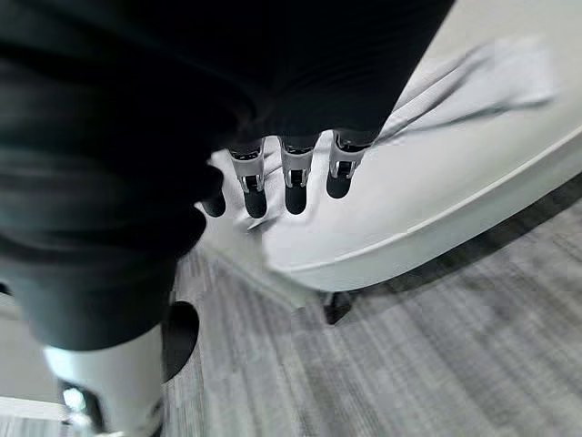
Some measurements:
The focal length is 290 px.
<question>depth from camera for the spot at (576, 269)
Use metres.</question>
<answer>0.481 m.</answer>
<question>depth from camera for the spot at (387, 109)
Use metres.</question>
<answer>0.074 m.</answer>
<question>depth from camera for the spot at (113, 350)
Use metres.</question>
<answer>0.064 m.</answer>
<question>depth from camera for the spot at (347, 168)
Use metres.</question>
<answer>0.150 m.</answer>
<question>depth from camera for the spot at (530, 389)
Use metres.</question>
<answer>0.484 m.</answer>
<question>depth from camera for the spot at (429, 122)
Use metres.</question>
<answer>0.370 m.</answer>
